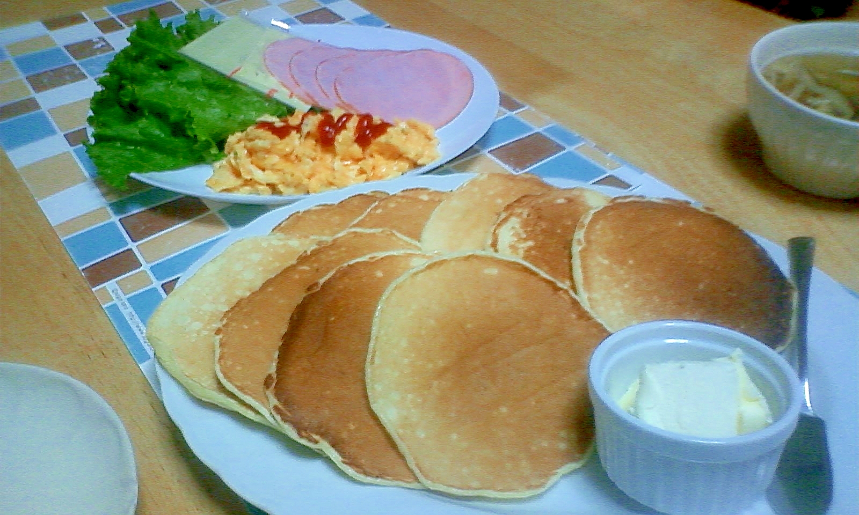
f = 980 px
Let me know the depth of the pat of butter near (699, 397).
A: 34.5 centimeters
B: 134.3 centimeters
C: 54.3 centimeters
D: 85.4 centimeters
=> A: 34.5 centimeters
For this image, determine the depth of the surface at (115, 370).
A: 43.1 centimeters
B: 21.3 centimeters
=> A: 43.1 centimeters
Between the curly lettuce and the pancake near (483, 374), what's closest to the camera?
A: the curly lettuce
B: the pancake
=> B: the pancake
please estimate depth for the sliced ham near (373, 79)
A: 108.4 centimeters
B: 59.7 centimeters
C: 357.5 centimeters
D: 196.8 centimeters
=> B: 59.7 centimeters
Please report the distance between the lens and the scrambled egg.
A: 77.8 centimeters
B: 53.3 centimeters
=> B: 53.3 centimeters
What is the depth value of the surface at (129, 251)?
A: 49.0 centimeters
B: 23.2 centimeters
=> A: 49.0 centimeters
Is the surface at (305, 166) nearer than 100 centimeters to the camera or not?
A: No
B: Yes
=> B: Yes
